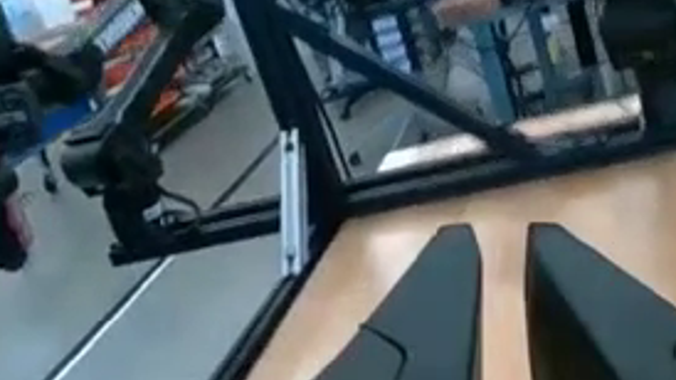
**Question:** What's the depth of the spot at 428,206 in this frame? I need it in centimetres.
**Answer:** 81.8 centimetres.

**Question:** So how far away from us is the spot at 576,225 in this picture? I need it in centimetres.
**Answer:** 65.3 centimetres.

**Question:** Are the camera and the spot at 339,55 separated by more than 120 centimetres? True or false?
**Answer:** False.

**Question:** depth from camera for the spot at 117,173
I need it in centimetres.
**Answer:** 90.7 centimetres.

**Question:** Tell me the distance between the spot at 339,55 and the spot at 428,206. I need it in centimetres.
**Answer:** 17.7 centimetres.

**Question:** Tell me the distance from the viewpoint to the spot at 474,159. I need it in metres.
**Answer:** 0.840 metres.

